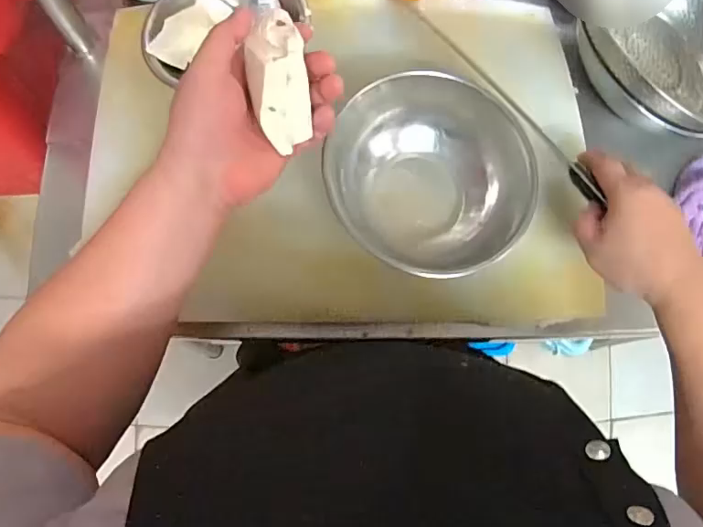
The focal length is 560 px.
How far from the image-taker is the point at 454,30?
1.684 ft

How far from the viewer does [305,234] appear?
0.536 metres

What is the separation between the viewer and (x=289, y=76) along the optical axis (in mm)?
350

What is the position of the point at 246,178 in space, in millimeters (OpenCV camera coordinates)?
(-68, -55, 359)

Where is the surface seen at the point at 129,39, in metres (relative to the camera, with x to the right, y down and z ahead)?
(-0.230, -0.240, 0.530)

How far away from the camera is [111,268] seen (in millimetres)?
304

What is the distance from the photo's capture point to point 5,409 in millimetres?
275

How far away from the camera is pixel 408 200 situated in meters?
0.480

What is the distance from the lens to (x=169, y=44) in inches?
17.66

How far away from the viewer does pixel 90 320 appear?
29.2cm

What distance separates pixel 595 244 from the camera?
416mm
